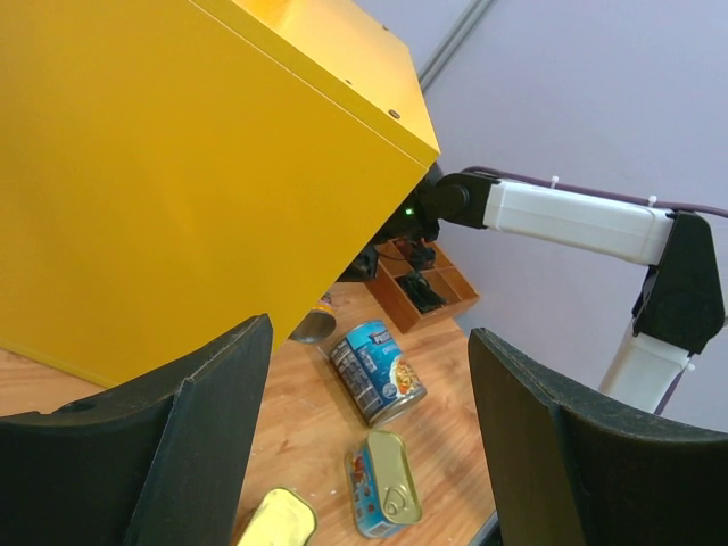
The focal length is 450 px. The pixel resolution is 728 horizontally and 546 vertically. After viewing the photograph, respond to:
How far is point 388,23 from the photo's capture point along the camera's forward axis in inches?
32.36

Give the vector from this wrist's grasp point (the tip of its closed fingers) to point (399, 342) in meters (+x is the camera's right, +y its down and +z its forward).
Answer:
(0.048, 0.090, 0.588)

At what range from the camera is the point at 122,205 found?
288 millimetres

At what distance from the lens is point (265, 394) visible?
0.51 m

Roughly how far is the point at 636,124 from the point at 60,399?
0.90 m

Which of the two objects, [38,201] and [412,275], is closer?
[38,201]

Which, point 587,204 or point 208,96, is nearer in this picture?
point 208,96

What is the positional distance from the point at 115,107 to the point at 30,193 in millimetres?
92

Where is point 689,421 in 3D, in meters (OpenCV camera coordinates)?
(0.551, 0.249, 0.758)

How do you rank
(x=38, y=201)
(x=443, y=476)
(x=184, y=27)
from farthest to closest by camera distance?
(x=443, y=476) > (x=38, y=201) > (x=184, y=27)

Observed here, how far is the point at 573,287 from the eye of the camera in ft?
2.75

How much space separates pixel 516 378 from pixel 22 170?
1.041 ft

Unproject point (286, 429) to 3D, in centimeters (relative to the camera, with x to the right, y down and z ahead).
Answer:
(-9.4, 16.9, 49.1)

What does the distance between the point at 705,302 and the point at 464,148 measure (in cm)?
61.9

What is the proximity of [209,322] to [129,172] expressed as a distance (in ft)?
0.42

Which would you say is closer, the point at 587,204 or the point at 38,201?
the point at 38,201

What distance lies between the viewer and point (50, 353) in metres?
0.37

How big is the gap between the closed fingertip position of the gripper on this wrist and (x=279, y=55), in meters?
0.17

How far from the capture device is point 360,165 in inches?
10.70

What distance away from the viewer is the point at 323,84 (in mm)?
244

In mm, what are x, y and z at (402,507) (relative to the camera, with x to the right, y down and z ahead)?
(32, 236, 452)

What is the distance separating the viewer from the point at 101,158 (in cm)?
26.9

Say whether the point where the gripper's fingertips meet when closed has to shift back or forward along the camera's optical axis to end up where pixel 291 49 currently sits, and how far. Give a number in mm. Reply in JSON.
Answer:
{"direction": "forward", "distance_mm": 85}

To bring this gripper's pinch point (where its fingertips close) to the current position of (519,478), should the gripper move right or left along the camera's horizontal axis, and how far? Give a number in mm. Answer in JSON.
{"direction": "right", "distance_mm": 33}

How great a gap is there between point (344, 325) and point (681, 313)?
1.403 ft

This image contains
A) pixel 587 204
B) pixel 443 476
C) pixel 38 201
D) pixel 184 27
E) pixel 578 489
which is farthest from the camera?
pixel 443 476

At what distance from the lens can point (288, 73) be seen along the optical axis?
0.24 meters
